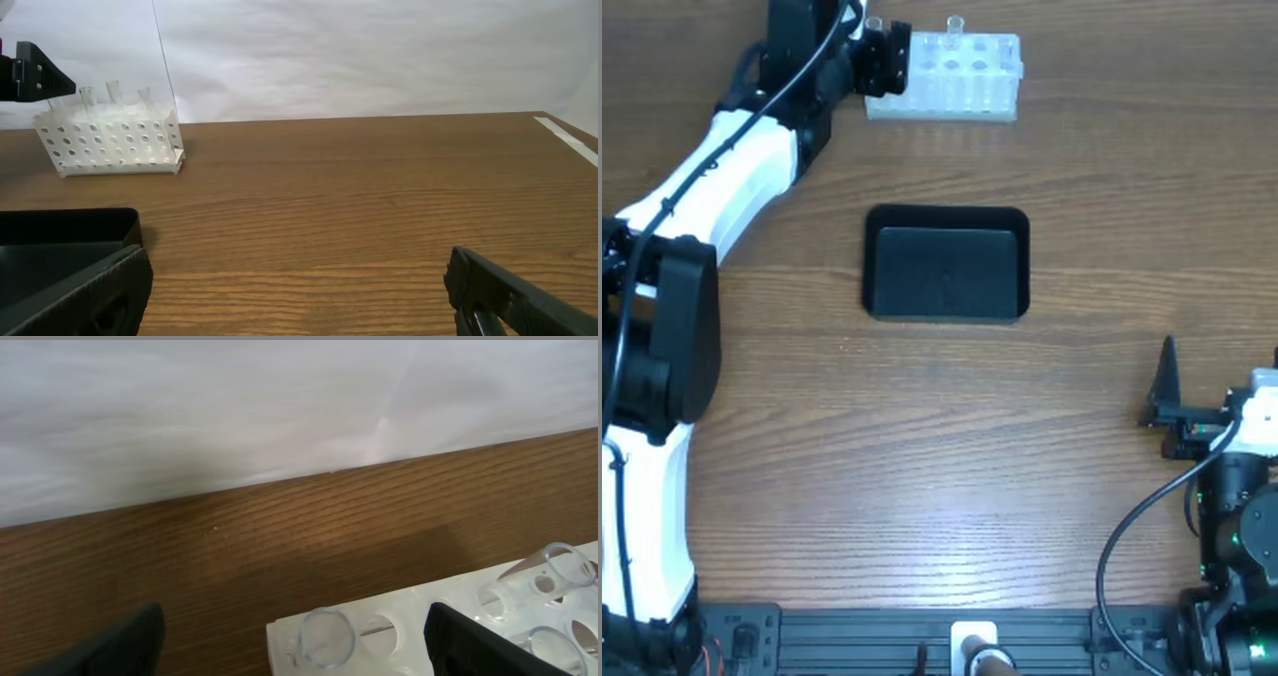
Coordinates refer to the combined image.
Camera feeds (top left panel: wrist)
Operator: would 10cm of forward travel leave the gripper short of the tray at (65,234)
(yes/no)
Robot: yes
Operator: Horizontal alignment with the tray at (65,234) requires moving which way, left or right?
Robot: Left for the tray at (65,234).
